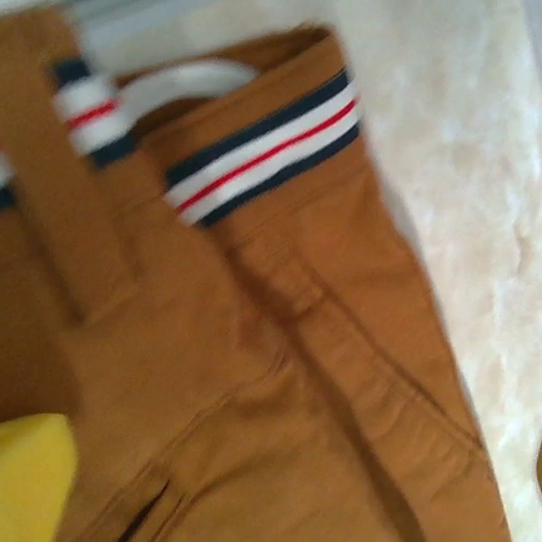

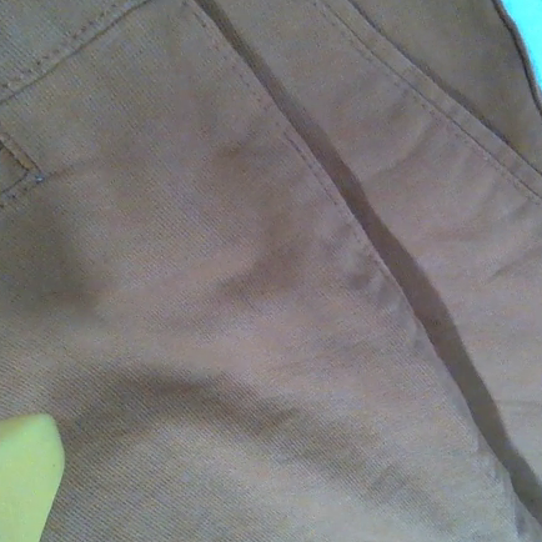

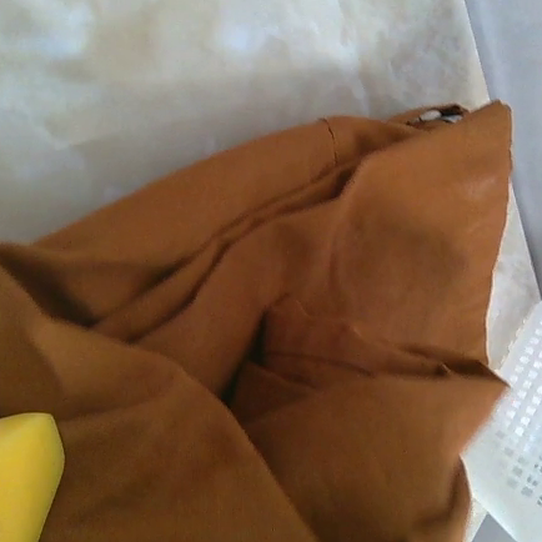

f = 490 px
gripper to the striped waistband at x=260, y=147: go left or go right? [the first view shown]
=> The answer is left.
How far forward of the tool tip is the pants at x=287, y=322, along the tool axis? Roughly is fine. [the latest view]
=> Roughly 6 centimetres.
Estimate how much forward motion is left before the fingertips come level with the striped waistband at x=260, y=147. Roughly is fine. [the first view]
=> Roughly 6 centimetres.
